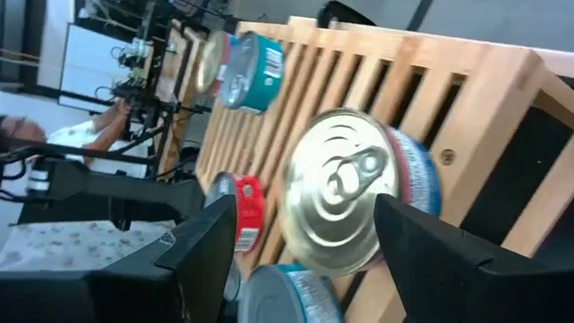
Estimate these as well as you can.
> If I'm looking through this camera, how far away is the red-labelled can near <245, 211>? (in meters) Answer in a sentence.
In this image, the depth of the red-labelled can near <245, 211> is roughly 0.272 meters.
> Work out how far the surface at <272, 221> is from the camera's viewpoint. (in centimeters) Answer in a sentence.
The z-distance from the camera to the surface at <272, 221> is 27.9 centimeters.
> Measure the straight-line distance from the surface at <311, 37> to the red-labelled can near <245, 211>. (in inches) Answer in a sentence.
The surface at <311, 37> and the red-labelled can near <245, 211> are 6.7 inches apart.
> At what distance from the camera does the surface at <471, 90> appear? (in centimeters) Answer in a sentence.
The range from the camera to the surface at <471, 90> is 14.2 centimeters.
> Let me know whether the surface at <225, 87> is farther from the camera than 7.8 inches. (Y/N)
Y
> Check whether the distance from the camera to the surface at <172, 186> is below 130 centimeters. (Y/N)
Y
